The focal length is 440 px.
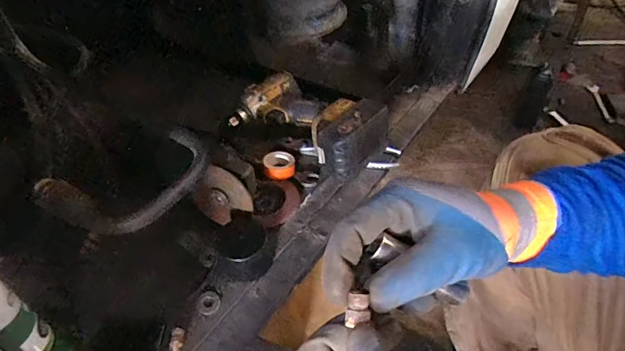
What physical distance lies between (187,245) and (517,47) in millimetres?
1250

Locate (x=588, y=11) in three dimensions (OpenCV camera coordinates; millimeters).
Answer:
(963, -571, 1537)

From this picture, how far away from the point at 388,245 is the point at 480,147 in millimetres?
975

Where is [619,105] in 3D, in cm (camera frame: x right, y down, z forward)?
(84.0, -19.1, 120.6)

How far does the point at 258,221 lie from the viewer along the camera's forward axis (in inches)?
22.97

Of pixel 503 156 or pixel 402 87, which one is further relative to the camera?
pixel 402 87

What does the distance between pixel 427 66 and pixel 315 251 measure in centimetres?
41.3

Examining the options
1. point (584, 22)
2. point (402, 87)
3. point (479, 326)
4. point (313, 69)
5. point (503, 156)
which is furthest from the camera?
point (584, 22)

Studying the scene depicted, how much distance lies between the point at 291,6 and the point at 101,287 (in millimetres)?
582

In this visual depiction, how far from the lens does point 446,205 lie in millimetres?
285

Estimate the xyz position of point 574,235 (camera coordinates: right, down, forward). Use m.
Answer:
(0.195, 0.045, 0.329)

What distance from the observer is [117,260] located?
562 millimetres

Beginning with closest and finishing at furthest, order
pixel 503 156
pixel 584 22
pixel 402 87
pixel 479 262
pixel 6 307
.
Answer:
pixel 479 262
pixel 6 307
pixel 503 156
pixel 402 87
pixel 584 22

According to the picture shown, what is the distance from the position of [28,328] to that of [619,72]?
1.492 metres

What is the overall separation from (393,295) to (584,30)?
1629mm

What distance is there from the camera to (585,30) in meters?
1.508

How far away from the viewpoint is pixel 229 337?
1.593ft

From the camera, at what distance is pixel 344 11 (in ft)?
2.795

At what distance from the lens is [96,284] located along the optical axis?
1.798 feet

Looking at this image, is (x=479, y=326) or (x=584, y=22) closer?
(x=479, y=326)

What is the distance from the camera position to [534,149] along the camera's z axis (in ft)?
1.608

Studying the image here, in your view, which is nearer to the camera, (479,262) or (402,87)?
(479,262)

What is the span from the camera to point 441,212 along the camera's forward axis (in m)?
0.283
